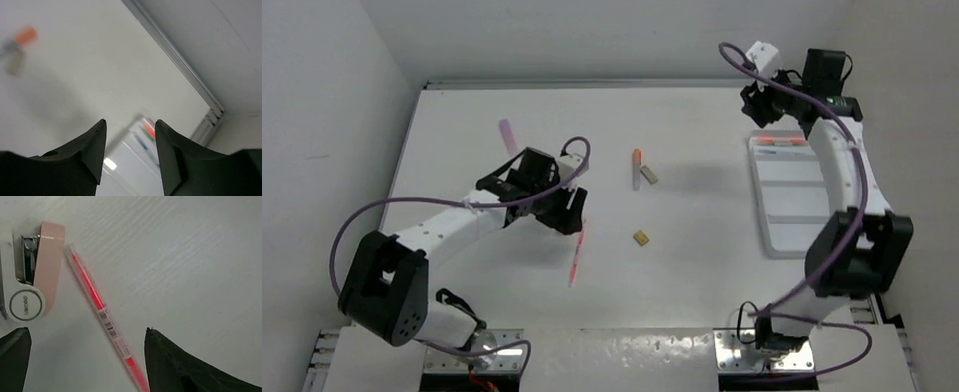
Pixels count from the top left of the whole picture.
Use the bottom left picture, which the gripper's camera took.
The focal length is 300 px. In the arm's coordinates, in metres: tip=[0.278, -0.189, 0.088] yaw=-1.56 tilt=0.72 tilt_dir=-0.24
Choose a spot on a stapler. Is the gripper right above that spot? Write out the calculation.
Stapler: pixel (30, 270)
Going straight down, the gripper lands at: (66, 304)
Gap right in the picture: about -0.025 m
Gap up in the picture: about 0.027 m
Picture right, in the arm's axes = (cos(yaw), sin(yaw)) = (cos(-1.56), sin(-1.56)) = (0.011, -1.000)
Picture up, in the arm's axes = (-sin(yaw), cos(yaw)) = (1.000, 0.011)
Move = gap right * picture right + gap up * picture up = -0.025 * (0.011, -1.000) + 0.027 * (1.000, 0.011) = (0.027, 0.025) m
Goal = tip + move = (0.278, -0.189) + (0.027, 0.025) = (0.305, -0.164) m
Length of the move = sqrt(0.027^2 + 0.025^2) = 0.037 m
Lined up (within 0.02 m)? 0.037 >= 0.02, so no
